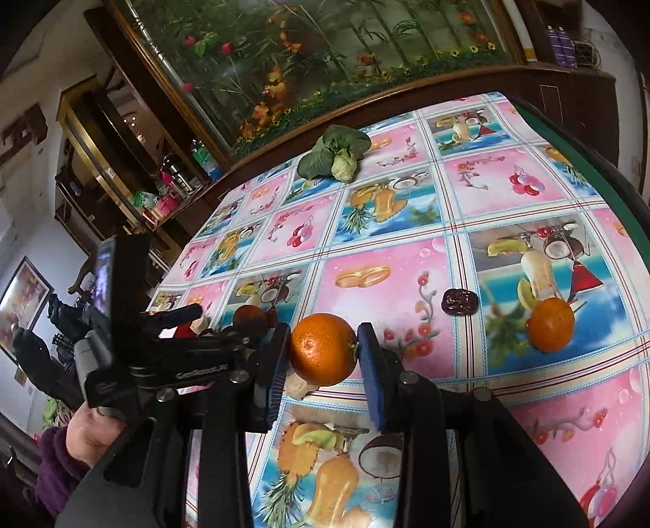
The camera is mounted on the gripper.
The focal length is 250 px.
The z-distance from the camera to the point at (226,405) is 6 cm.
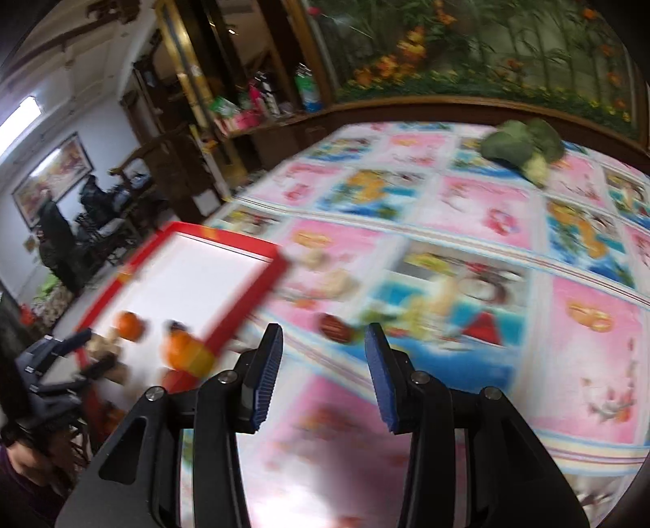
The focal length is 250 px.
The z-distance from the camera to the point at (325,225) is 29 cm.
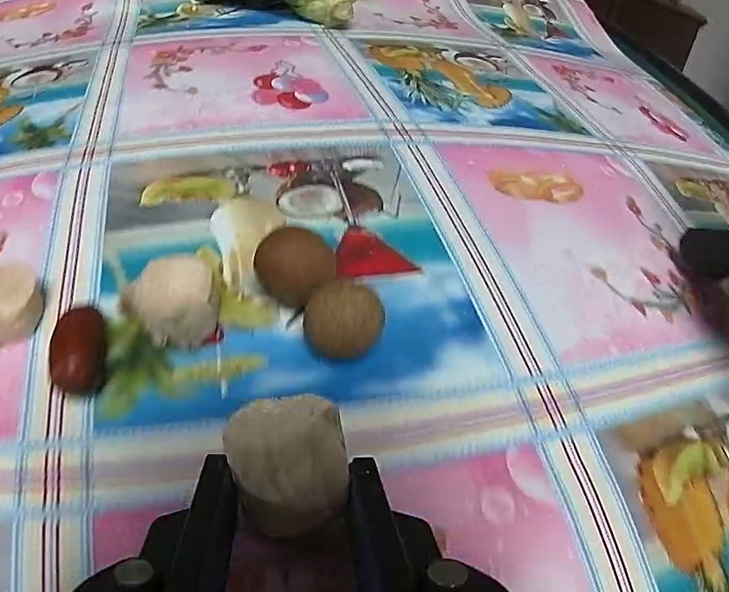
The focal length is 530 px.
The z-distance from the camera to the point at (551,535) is 13 cm.
